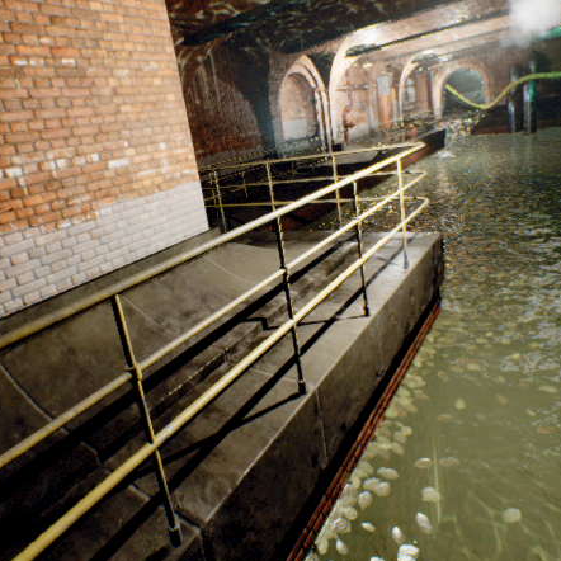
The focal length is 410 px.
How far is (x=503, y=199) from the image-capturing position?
2873 cm

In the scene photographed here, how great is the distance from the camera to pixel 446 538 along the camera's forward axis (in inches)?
262

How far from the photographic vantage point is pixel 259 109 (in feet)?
46.5

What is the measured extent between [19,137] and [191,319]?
2262 millimetres

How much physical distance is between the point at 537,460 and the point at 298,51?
1280 cm

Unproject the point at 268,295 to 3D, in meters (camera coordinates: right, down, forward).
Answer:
(-0.15, 0.13, 4.44)

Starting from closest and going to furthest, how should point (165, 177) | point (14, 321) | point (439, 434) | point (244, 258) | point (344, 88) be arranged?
point (14, 321) → point (165, 177) → point (244, 258) → point (439, 434) → point (344, 88)

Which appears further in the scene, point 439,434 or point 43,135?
point 439,434

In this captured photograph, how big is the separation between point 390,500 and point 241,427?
2.89 m

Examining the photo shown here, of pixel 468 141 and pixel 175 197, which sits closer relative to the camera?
pixel 175 197

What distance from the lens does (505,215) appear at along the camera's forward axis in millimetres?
25256

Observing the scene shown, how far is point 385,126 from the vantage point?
2487cm

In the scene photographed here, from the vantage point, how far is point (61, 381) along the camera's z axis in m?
3.10

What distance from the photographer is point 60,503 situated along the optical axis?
2.34 m

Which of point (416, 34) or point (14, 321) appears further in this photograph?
point (416, 34)

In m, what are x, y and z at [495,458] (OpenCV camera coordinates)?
(4.06, 3.35, 8.83)

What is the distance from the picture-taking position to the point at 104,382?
3143mm

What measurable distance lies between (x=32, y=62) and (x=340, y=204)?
12.6m

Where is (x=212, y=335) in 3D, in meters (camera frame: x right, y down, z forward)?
(-0.63, 0.48, 3.73)

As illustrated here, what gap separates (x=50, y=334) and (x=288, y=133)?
60.4ft

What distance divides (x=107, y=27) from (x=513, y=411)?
11211 millimetres

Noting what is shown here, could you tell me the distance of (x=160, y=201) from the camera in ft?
15.0

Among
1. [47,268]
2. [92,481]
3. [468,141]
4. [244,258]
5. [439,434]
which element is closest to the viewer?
[92,481]
